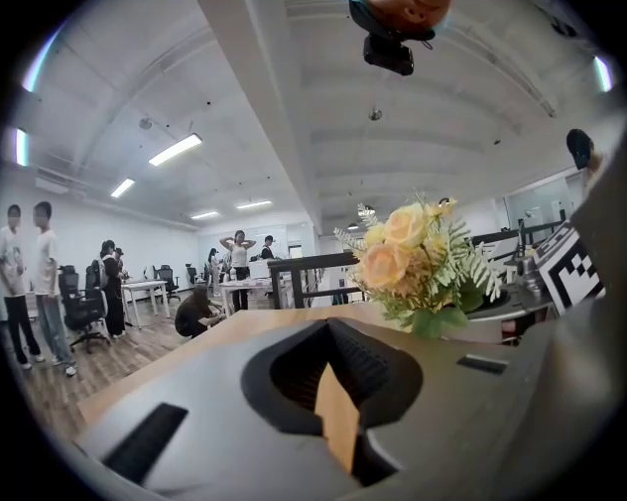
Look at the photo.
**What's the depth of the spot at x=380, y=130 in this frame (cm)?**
Roughly 267.2 cm.

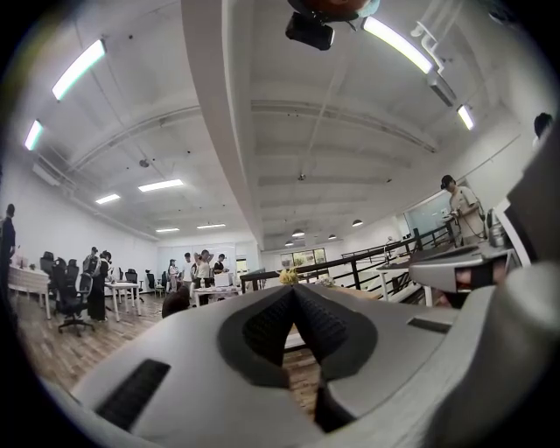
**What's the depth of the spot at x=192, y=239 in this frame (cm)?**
Roughly 549.4 cm.

